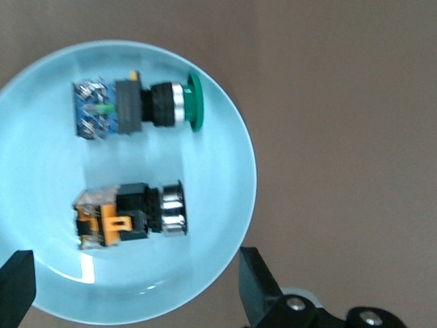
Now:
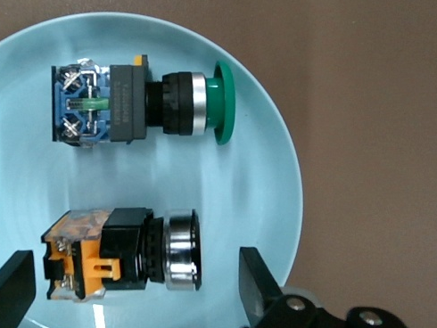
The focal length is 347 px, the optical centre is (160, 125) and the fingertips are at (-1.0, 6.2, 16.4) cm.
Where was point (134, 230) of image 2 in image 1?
[138, 196]
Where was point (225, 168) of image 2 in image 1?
[199, 149]
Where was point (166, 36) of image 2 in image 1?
[151, 56]
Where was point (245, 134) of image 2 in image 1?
[212, 124]
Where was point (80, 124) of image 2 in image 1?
[96, 123]
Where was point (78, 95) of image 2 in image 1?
[93, 103]
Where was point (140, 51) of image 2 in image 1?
[132, 67]
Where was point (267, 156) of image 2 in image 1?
[230, 140]
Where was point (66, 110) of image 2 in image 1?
[85, 114]
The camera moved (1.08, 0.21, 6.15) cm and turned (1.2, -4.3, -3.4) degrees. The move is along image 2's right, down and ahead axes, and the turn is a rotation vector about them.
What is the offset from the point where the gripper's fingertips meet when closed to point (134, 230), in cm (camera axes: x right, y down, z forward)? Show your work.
Match in image 1: (138, 196)
Lens distortion: small
With the camera's turn undone = (138, 196) rotated by (-1.2, 4.3, 3.4) degrees = (160, 203)
Disparity in y = 203 - 230 = -27 px
Pixels from centre = 203 - 125 = 78 px
Depth = (focal length * move down - pixels from centre * move ahead) / disparity = (347 * 0.21 - 78 * 6.15) / (-27) = (72.87 - 479.7) / (-27) = -406.83 / (-27) = 15.1 cm
Right of the camera = (x - centre x) * depth / focal length = (134 - 160) * 15.1 / 347 = -1.1 cm
Down from the camera = (y - centre y) * depth / focal length = (230 - 125) * 15.1 / 347 = 4.6 cm
From the fingertips = (right, down, depth) - fingertips = (-1.1, 4.6, 15.1) - (-1.0, 6.2, 16.4) = (-0.1, -1.6, -1.3) cm
Is that point where the fingertips would close? maybe
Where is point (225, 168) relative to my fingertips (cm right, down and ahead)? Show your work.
Match in image 1: (199, 149)
Lens distortion: small
With the camera's turn undone = (199, 149) rotated by (-1.2, 4.3, 3.4) degrees = (224, 160)
Disparity in y = 160 - 168 = -8 px, too small to triangulate
Depth ~ 17.7 cm
Right of the camera = (x - centre x) * depth / focal length = (225 - 160) * 17.7 / 347 = 3.3 cm
Down from the camera = (y - centre y) * depth / focal length = (168 - 125) * 17.7 / 347 = 2.2 cm
From the fingertips = (right, down, depth) - fingertips = (3.3, 2.2, 17.7) - (-1.0, 6.2, 16.4) = (4.3, -4.0, 1.3) cm
Is that point where the fingertips would close? no
